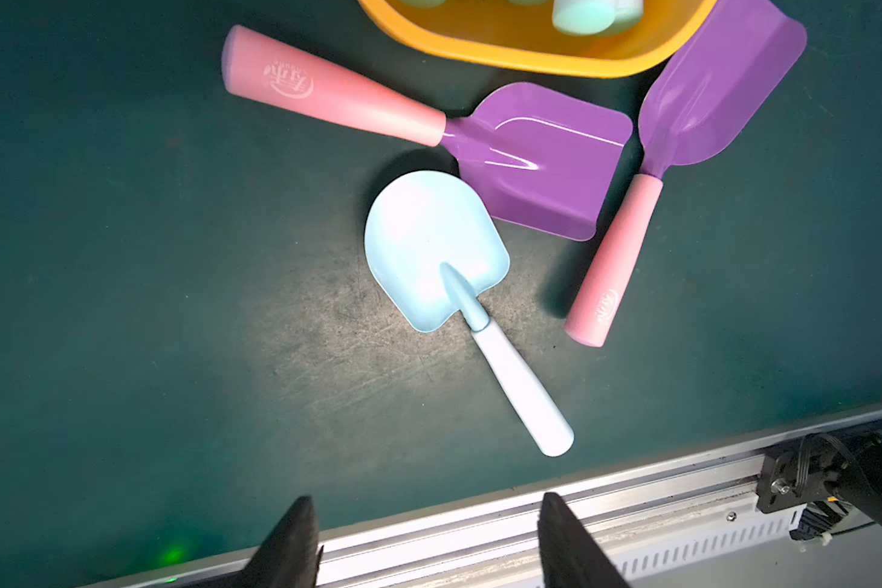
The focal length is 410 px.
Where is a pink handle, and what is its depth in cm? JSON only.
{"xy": [275, 75], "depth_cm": 17.3}
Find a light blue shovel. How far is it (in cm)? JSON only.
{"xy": [437, 256], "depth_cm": 24.0}
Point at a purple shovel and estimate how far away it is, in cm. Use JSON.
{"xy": [719, 77], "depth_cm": 24.0}
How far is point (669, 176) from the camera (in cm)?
26.8
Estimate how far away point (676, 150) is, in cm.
25.7
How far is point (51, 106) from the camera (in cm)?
18.5
